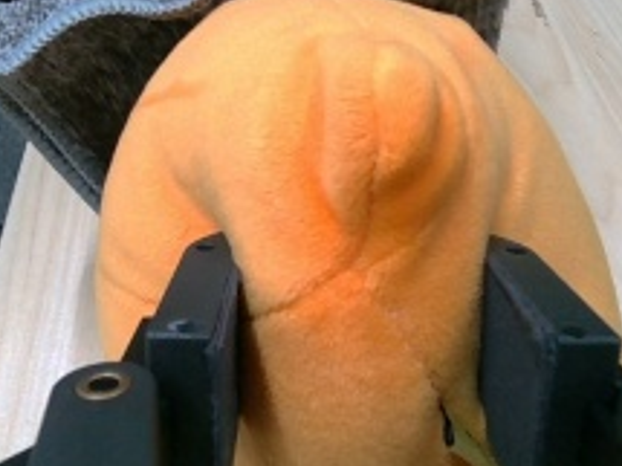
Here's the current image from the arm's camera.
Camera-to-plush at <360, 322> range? around 0.083 m
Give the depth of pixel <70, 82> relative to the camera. around 0.155 m
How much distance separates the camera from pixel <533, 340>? around 0.072 m
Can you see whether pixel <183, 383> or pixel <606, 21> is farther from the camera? pixel <606, 21>
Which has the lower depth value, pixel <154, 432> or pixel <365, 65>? pixel <154, 432>
